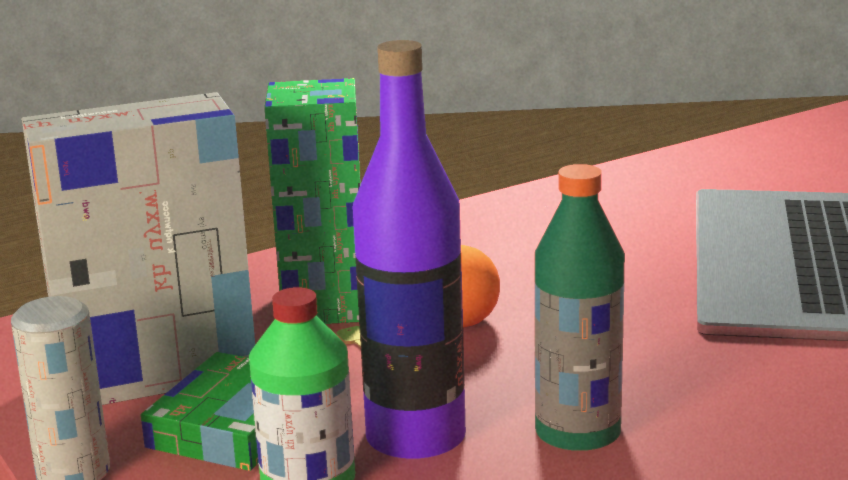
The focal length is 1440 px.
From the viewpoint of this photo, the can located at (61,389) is 99.5 cm away.
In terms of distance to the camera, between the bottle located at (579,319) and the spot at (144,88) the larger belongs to the spot at (144,88).
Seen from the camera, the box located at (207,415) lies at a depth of 106.5 cm.
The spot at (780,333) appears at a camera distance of 121.0 cm.
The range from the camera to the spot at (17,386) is 118.1 cm.
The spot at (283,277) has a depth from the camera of 124.8 cm.
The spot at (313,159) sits 120.8 cm from the camera.
